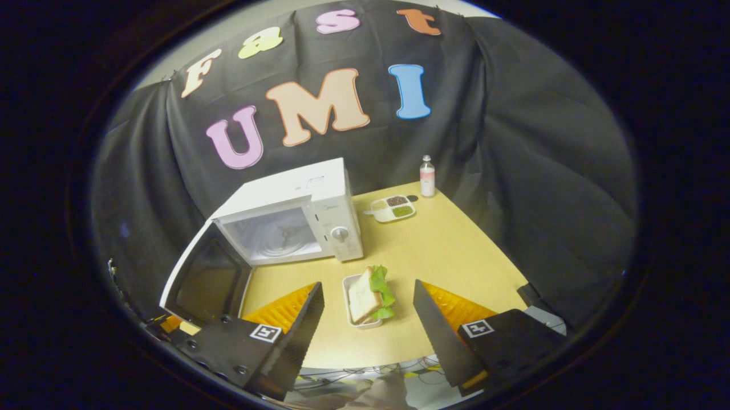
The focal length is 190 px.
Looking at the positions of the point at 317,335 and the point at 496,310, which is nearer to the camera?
the point at 496,310

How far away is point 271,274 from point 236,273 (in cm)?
12.3

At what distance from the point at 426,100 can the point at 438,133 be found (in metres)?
0.181

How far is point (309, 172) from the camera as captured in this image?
0.546 meters

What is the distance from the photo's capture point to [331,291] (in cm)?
44.0

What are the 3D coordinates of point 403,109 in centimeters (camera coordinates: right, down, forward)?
(15.8, -46.6, 62.0)

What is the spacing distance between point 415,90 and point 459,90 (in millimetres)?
224

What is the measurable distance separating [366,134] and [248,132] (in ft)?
1.662

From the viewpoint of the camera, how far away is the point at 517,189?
638 mm

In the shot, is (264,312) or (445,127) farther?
(445,127)

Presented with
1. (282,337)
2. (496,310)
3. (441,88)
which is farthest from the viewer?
(441,88)

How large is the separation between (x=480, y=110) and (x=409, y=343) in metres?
1.034

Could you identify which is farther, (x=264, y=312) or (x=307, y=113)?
(x=307, y=113)

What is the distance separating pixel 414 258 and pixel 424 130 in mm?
597

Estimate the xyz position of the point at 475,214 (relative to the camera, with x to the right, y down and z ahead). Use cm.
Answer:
(67.0, 2.3, 95.0)

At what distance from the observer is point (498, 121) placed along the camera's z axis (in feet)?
1.880

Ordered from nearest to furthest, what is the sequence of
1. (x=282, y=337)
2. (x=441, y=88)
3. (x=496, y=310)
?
(x=282, y=337) < (x=496, y=310) < (x=441, y=88)

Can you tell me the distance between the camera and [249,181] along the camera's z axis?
724 millimetres

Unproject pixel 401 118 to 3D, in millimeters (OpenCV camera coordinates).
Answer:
(151, -428, 647)

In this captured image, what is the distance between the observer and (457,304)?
0.306ft

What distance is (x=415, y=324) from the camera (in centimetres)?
31.2

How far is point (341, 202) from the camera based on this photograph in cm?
40.0

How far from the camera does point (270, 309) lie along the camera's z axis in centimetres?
8.9
